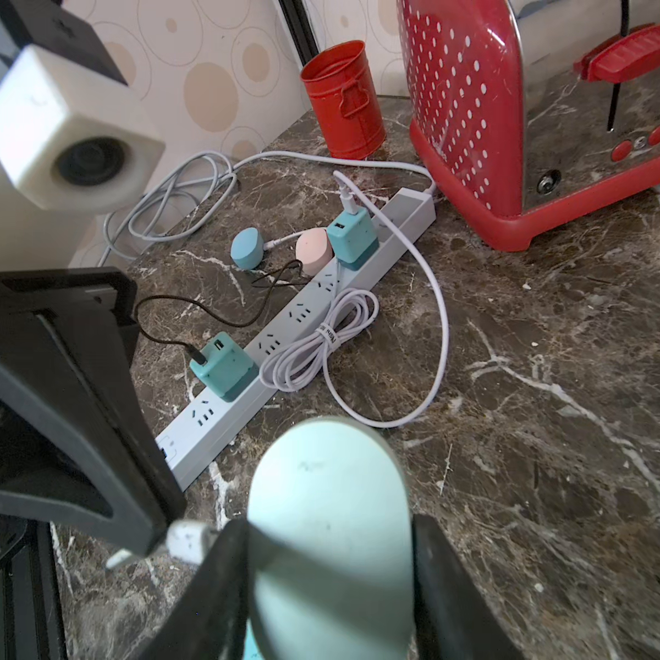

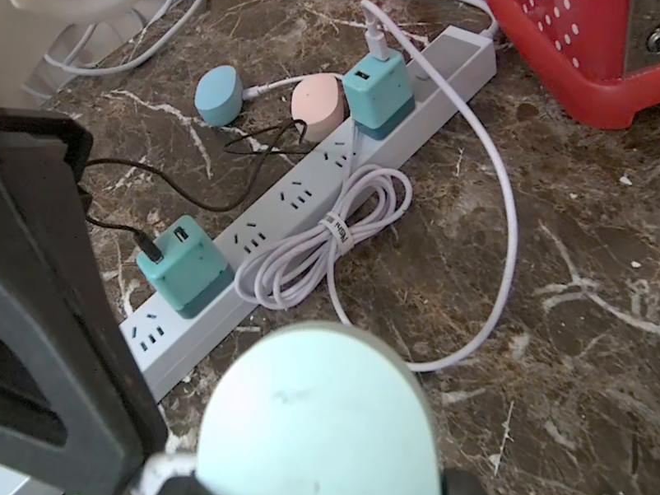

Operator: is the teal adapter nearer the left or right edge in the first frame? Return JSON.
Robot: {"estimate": "left"}
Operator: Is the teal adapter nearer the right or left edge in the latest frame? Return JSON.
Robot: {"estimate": "left"}
